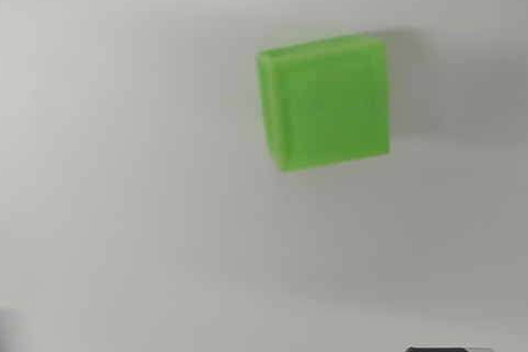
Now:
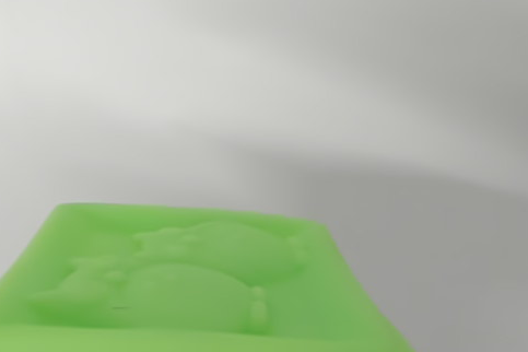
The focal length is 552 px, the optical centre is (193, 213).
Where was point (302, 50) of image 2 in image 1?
[286, 21]
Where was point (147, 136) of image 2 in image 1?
[206, 94]
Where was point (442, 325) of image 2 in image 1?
[411, 169]
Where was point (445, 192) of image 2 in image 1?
[392, 85]
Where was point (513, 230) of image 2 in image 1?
[440, 99]
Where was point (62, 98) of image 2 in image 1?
[153, 83]
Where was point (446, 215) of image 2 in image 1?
[396, 99]
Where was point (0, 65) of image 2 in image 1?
[115, 72]
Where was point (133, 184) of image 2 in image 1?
[204, 124]
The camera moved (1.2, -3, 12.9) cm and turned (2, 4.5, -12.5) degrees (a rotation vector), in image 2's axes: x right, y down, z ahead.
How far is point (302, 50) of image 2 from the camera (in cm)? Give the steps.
Match in image 1: (286, 21)
Lens distortion: small
Corrected for the turn = (286, 21) rotated by (-2, -4.5, 12.5) degrees = (278, 64)
Parallax in x = 278 - 302 = -24 px
Pixels from centre = 278 - 193 = 85 px
Depth = (focal length × move right - pixels from centre × move ahead) / parallax = (552 × 1.2 - 85 × 12.9) / (-24) = (662.4 - 1096.5) / (-24) = -434.1 / (-24) = 18.1 cm
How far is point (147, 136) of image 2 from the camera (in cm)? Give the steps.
Match in image 1: (206, 94)
Lens distortion: small
Corrected for the turn = (206, 94) rotated by (-2, -4.5, 12.5) degrees = (186, 115)
Parallax in x = 186 - 147 = 39 px
Pixels from centre = 186 - 193 = -7 px
Depth = (focal length × move right - pixels from centre × move ahead) / parallax = (552 × 1.2 - (-7) × 12.9) / 39 = (662.4 - (-90.3)) / 39 = 752.7 / 39 = 19.3 cm
